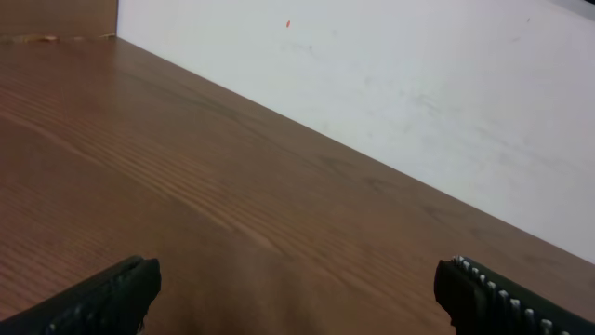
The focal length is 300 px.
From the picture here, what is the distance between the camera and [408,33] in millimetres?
513

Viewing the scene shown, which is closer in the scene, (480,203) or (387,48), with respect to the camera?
(387,48)

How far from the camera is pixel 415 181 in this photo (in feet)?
1.983

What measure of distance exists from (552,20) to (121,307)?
64.1 centimetres

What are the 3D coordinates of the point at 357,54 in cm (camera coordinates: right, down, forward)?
(10.4, -20.5, 54.6)

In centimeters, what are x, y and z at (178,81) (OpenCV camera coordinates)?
(-23.3, -16.5, 57.6)

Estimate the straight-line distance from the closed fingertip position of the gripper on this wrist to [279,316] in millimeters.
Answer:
196

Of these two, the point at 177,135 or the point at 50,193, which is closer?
the point at 50,193

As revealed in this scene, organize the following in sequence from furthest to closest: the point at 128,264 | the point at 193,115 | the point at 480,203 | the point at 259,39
the point at 480,203, the point at 259,39, the point at 193,115, the point at 128,264

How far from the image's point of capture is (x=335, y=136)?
62.3 cm

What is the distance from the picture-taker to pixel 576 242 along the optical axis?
0.604 meters

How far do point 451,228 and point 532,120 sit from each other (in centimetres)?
24.2

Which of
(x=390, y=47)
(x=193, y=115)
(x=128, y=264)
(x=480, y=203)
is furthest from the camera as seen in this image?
(x=480, y=203)

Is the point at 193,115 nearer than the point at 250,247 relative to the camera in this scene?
No

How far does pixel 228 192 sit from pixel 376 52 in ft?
1.195

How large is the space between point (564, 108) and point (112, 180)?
0.686 m

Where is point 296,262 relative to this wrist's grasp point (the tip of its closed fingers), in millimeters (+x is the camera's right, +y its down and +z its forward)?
(-3, 67, 226)

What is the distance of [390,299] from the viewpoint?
328 millimetres

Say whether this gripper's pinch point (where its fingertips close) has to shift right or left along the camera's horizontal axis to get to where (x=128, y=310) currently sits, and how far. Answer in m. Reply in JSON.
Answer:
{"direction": "left", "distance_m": 0.043}

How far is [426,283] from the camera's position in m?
0.372

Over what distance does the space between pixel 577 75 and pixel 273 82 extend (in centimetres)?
51.7

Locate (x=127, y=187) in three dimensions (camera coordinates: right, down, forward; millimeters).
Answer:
(-183, 21, 319)

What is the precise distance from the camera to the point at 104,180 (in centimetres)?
31.5

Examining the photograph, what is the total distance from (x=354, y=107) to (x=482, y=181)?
0.294 meters

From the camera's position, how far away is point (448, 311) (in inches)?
3.41

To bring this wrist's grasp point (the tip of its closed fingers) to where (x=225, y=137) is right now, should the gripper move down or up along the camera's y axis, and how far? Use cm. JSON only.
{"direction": "up", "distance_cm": 8.2}

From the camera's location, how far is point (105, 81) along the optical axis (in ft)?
1.564
